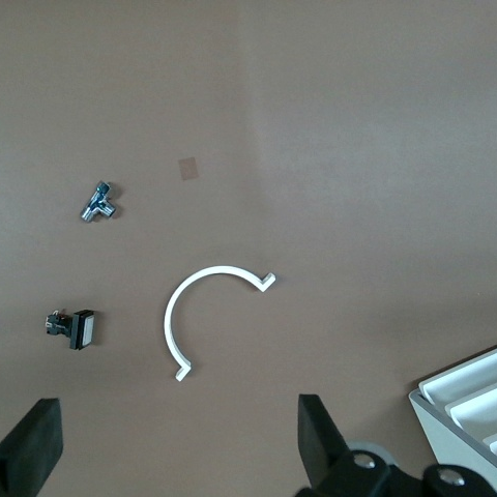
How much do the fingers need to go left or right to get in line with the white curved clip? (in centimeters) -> right by 2.6
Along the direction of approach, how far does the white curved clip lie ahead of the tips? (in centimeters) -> 39.9
